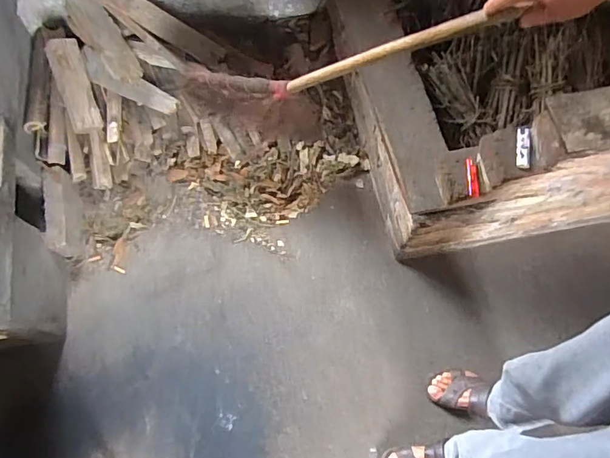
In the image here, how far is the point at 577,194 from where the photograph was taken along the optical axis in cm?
110.2

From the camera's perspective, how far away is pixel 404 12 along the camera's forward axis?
4.046ft

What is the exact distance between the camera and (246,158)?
55.41 inches

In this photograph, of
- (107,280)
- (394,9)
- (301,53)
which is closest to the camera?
(394,9)

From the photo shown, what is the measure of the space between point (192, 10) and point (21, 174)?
2.376 ft

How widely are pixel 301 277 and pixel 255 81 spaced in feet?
1.83

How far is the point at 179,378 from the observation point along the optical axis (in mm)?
1258

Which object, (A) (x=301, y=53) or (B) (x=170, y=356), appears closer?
(B) (x=170, y=356)

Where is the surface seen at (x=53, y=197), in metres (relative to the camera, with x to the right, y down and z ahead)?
(-0.695, -0.088, 1.305)

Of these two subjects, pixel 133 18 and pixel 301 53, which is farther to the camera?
pixel 301 53

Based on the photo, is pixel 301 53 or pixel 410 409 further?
pixel 301 53

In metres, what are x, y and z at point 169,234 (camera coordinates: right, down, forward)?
(-0.401, 0.017, 1.390)

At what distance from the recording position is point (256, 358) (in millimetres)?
1278

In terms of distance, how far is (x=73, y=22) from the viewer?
1.32 meters

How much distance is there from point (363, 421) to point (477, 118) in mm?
848

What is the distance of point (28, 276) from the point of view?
115.7cm

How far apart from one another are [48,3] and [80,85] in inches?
11.79

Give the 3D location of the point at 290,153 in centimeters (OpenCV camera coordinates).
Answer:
(-4.3, -22.6, 140.8)

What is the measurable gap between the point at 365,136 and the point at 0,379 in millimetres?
1308

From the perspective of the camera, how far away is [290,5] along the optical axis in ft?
5.14

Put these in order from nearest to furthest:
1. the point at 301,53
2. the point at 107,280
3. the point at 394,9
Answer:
1. the point at 394,9
2. the point at 107,280
3. the point at 301,53

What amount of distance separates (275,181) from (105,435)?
0.81 m

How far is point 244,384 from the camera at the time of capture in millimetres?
1260
